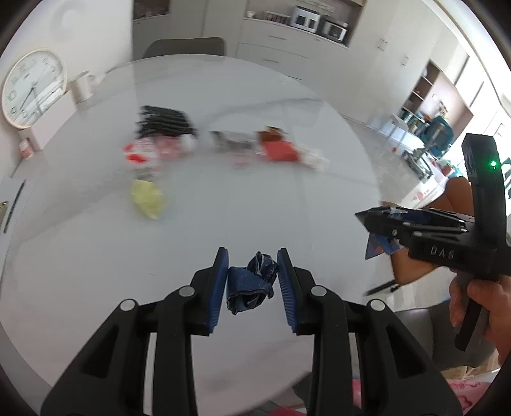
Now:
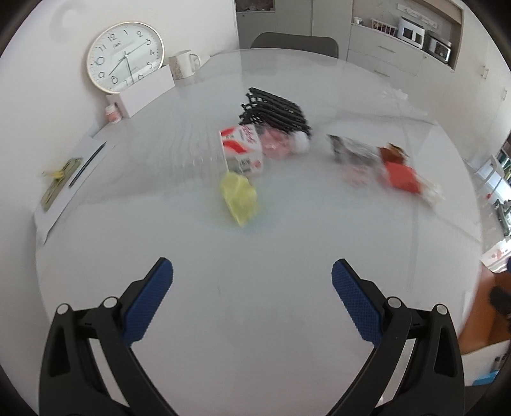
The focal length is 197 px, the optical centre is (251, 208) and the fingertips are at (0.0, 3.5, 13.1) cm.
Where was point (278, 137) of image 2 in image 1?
[169, 143]
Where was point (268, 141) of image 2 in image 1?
[162, 148]
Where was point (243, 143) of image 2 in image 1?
[142, 154]
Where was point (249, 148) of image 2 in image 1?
[148, 157]
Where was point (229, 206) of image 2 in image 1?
[141, 208]
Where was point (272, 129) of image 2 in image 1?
[164, 137]
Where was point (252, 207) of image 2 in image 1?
[160, 203]
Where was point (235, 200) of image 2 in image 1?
[145, 201]
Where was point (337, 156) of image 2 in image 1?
[220, 147]
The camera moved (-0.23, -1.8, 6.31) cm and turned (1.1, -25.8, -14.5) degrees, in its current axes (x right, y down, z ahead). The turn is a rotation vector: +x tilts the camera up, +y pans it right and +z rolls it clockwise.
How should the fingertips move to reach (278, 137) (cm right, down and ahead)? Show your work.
Same point in image 1: (169, 143)
Lens distortion: too large to triangulate
Depth ≈ 27.5 cm
Right of the camera ≈ 3.8 cm
Down from the camera ≈ -10.4 cm
Offset = (right, down, depth) - fingertips = (3.8, -10.4, 27.5) - (0.0, 3.5, 13.1) = (3.8, -13.9, 14.4) cm
Would closing now pinch that exact spot? no
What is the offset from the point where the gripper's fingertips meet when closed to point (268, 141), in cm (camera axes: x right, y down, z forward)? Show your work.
Same point in image 1: (162, 148)
Lens distortion: too large to triangulate
Depth ≈ 27.8 cm
Right of the camera ≈ 2.4 cm
Down from the camera ≈ -9.8 cm
Offset = (right, down, depth) - fingertips = (2.4, -9.8, 27.8) - (0.0, 3.5, 13.1) = (2.4, -13.3, 14.7) cm
Would closing now pinch that exact spot? no
